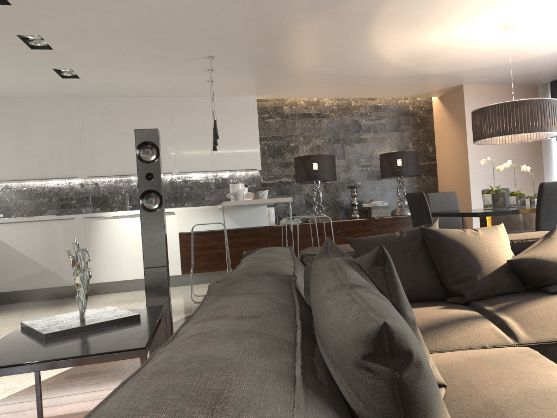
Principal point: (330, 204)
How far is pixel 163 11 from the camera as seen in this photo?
373 cm

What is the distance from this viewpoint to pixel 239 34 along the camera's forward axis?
432 cm

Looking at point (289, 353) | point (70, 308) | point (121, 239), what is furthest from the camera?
point (121, 239)

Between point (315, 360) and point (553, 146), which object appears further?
point (553, 146)

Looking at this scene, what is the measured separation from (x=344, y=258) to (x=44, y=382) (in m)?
2.51

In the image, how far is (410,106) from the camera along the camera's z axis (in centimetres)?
768

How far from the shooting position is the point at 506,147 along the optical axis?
23.1 feet

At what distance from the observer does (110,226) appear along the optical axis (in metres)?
5.87

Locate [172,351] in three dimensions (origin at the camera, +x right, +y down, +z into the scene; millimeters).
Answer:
(-251, 233, 757)

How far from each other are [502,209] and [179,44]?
3.35m

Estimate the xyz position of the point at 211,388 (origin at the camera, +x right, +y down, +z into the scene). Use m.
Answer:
(-0.14, 0.22, 0.57)

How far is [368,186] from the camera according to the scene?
294 inches

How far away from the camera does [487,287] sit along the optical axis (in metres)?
2.12

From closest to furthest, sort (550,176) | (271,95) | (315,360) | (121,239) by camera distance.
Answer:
(315,360), (121,239), (271,95), (550,176)

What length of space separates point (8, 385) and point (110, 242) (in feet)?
10.9

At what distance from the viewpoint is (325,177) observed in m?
6.66

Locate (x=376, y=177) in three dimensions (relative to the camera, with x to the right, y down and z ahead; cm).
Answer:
(71, -42, 750)

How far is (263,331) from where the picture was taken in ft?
2.75

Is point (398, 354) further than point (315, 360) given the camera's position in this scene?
No

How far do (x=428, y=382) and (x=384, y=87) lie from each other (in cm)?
627

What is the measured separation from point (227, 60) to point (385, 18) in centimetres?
180

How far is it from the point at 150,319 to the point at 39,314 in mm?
4069

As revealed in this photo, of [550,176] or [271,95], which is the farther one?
[550,176]
